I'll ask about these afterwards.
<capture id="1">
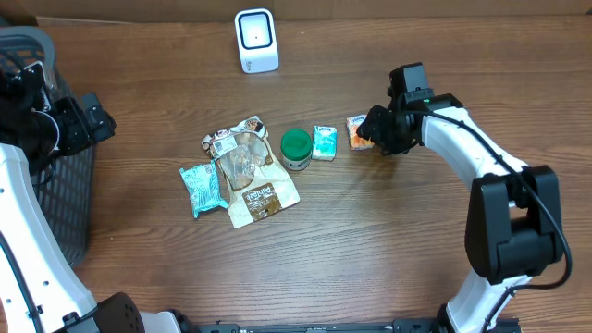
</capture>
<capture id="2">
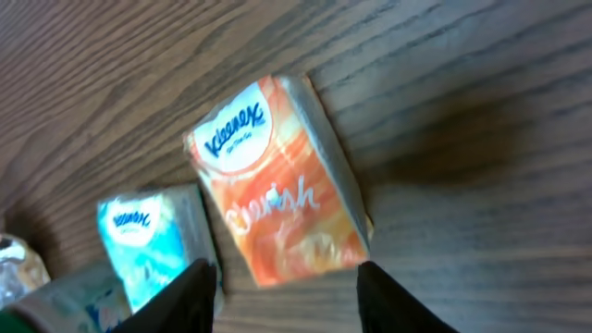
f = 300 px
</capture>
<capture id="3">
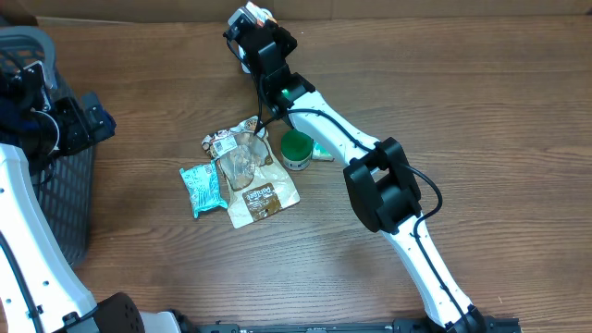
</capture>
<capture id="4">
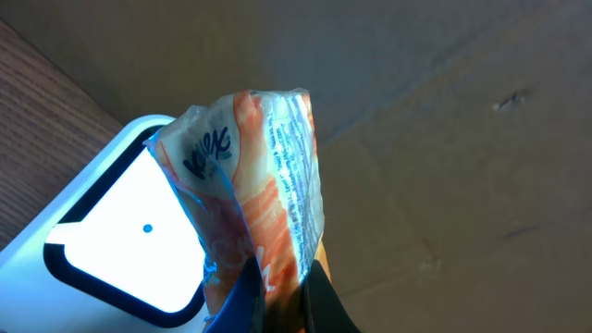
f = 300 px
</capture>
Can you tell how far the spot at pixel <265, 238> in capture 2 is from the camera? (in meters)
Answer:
0.116
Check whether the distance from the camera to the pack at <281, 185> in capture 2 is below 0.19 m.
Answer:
yes
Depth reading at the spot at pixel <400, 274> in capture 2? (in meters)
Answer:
0.129
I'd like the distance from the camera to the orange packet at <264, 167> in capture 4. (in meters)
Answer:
0.073
